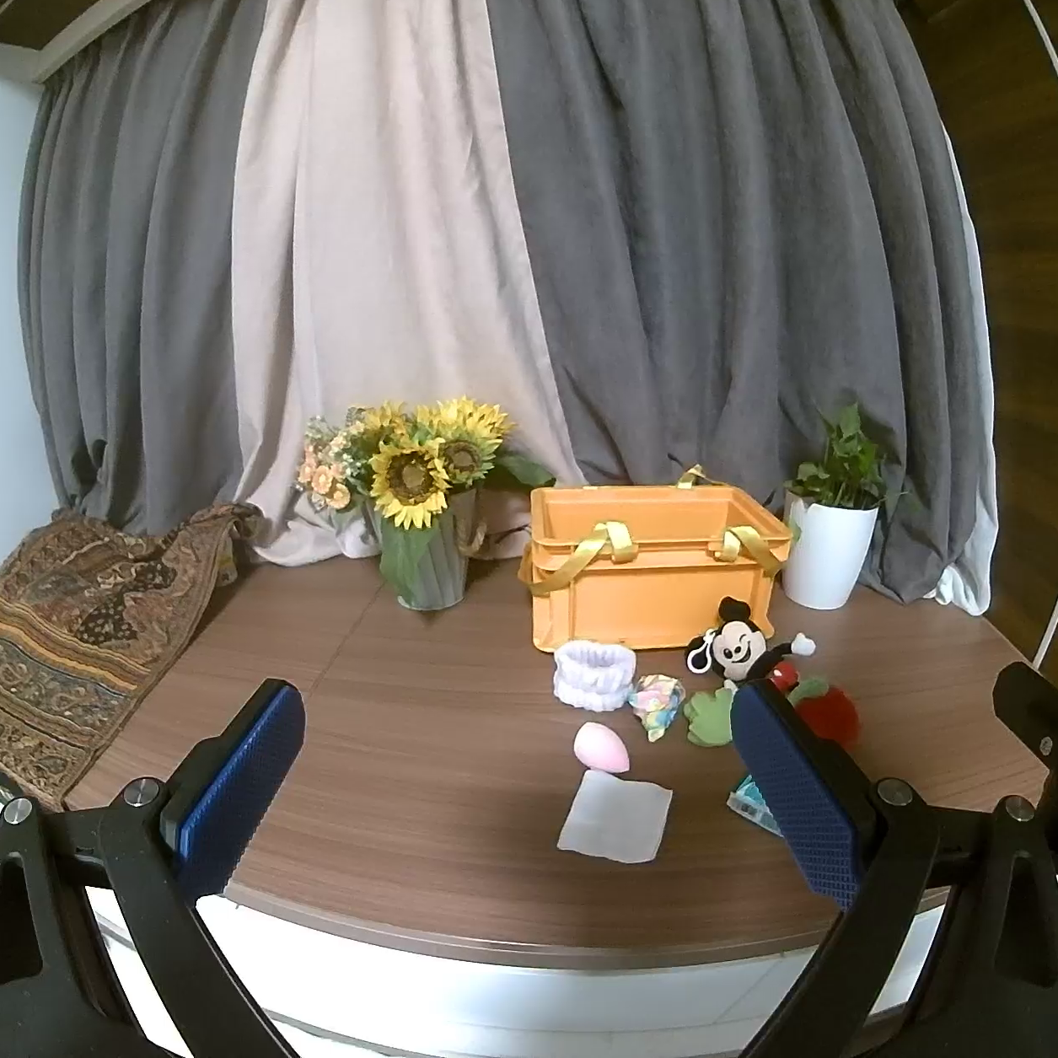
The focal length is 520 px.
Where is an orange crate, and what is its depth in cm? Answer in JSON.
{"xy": [651, 578], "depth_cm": 53.8}
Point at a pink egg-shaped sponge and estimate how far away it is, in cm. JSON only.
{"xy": [602, 747], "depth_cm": 40.3}
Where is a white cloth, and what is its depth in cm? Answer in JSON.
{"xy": [614, 819], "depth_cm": 35.3}
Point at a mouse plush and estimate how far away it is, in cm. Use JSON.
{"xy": [735, 650], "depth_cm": 49.1}
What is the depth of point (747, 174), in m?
0.511
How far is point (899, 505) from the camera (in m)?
0.633
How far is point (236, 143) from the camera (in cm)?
56.9
